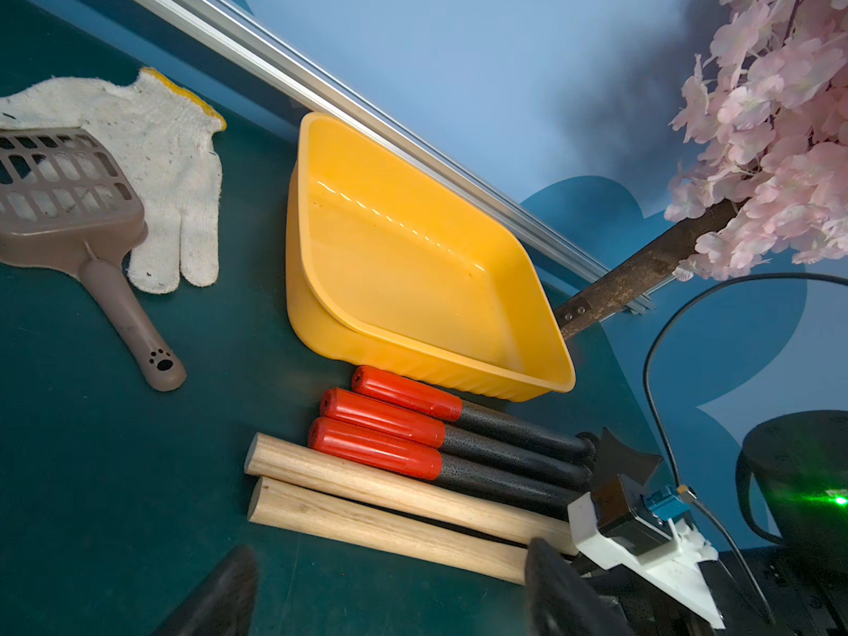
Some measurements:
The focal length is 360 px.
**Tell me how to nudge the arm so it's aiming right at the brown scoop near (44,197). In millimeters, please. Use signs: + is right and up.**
(-202, 67)

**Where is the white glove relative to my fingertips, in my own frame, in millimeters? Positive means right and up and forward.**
(-193, 108, 275)

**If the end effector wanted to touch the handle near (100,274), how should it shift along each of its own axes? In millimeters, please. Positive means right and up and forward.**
(-175, 27, 149)

